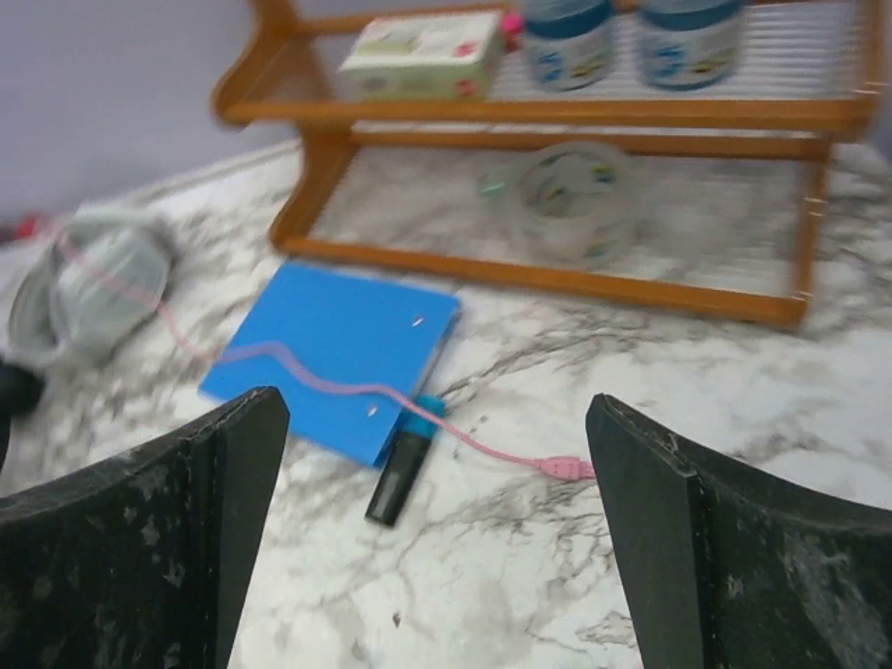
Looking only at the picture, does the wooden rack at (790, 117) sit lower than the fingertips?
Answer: no
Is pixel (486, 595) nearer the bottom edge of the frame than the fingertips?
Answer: yes
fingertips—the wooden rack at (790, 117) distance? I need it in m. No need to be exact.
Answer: 0.29
